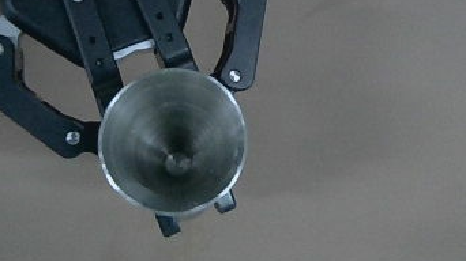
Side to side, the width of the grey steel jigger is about 43 mm.
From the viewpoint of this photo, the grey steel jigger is 203 mm away.
